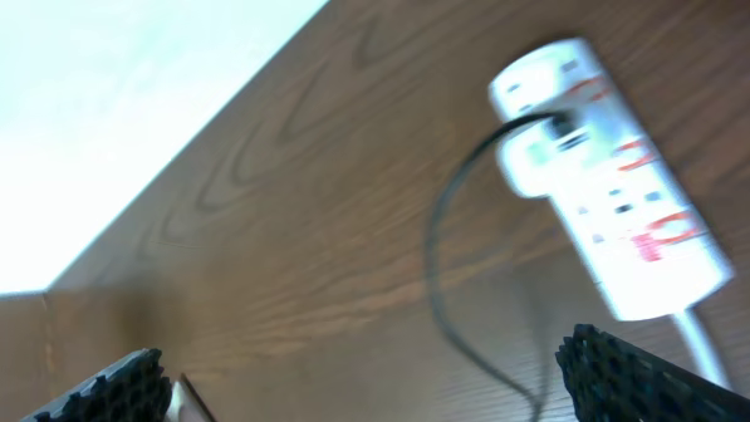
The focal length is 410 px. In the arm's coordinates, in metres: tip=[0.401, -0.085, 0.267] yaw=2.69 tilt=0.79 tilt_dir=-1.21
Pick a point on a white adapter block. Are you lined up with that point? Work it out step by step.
White adapter block: pixel (651, 255)
Where the gripper would land if lowered vertically: (561, 293)
Gap right in the picture ≈ 0.058 m
Gap up in the picture ≈ 0.029 m
Picture right, in the arm's axes = (cos(yaw), sin(yaw)) = (cos(2.69), sin(2.69)) = (-0.900, 0.436)
Picture up, in the arm's axes = (-sin(yaw), cos(yaw)) = (-0.436, -0.900)
Move = gap right * picture right + gap up * picture up = 0.058 * (-0.900, 0.436) + 0.029 * (-0.436, -0.900) = (-0.065, -0.001) m
Goal = tip + move = (0.401, -0.085) + (-0.065, -0.001) = (0.336, -0.086) m
Length of the move = sqrt((-0.065)^2 + (-0.001)^2) = 0.065 m
Lined up (within 0.02 m)? 0.065 >= 0.02, so no
